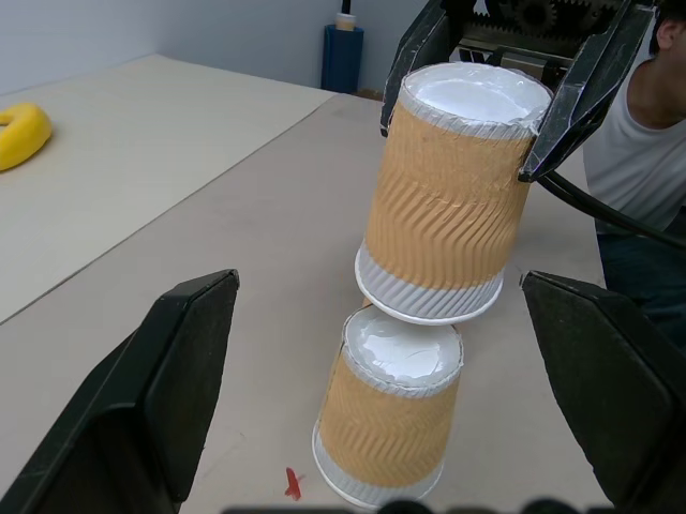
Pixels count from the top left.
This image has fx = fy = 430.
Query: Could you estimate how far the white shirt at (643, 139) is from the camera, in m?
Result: 0.877 metres, roughly.
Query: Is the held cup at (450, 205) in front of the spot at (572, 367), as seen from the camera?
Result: no
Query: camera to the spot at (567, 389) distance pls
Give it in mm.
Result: About 83 millimetres.
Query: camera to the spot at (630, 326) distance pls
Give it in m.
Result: Its depth is about 0.070 metres.
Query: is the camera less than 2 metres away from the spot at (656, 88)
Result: yes
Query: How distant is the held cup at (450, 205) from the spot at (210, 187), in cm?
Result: Estimated: 32.5 centimetres.
